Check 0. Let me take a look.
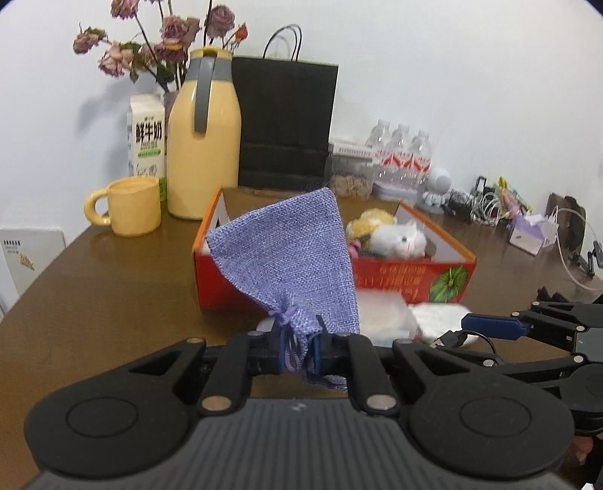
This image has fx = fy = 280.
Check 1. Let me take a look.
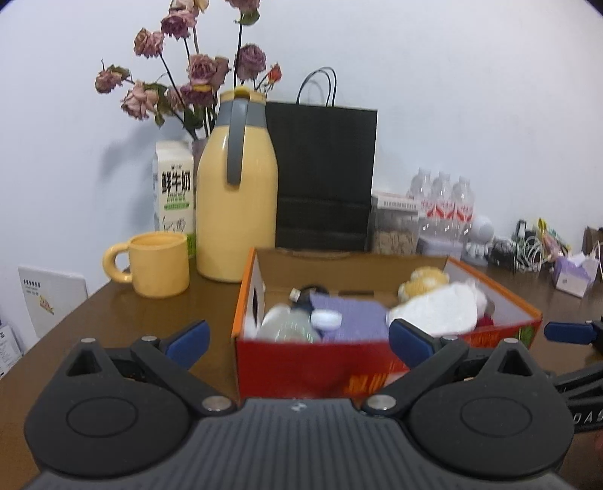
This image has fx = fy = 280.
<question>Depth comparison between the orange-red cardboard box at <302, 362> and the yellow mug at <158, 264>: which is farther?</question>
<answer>The yellow mug</answer>
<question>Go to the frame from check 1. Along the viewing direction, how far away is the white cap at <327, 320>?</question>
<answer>25.9 cm</answer>
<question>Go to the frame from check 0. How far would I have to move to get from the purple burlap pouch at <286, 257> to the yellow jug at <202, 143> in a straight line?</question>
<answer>35.4 cm</answer>
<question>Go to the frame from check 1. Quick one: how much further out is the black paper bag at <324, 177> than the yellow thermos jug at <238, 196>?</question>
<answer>14.3 cm</answer>
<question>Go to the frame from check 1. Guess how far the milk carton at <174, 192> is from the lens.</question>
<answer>48.6 cm</answer>
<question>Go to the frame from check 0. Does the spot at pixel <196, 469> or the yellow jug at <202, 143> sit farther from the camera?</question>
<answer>The yellow jug at <202, 143></answer>
